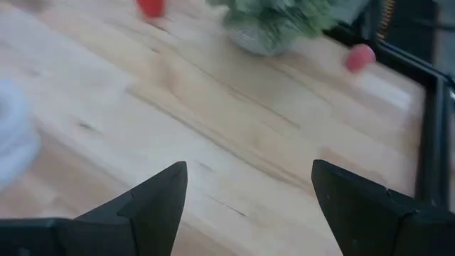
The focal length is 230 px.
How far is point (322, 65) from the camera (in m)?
0.315
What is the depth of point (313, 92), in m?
0.289
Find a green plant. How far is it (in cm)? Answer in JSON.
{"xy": [288, 18], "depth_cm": 20.4}
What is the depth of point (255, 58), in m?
0.299
